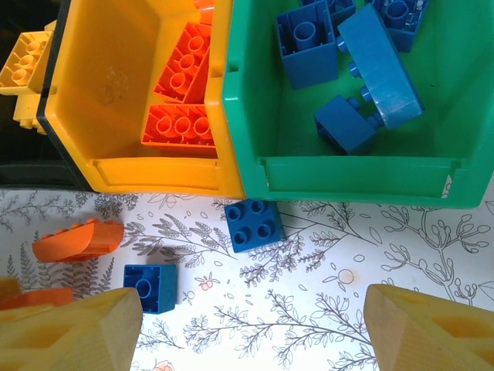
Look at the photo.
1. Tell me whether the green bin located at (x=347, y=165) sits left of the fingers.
no
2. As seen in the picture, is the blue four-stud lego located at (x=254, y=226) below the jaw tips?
no
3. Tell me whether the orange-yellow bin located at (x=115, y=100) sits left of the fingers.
yes
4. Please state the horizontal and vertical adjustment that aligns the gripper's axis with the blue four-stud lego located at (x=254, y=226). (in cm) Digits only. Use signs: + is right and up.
0.3, -3.2
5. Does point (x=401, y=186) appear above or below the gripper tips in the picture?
above
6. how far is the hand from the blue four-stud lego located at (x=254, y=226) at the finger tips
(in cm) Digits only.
9.8
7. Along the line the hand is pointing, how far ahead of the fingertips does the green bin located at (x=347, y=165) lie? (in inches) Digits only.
2.9
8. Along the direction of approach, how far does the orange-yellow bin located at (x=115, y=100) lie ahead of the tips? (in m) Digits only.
0.165
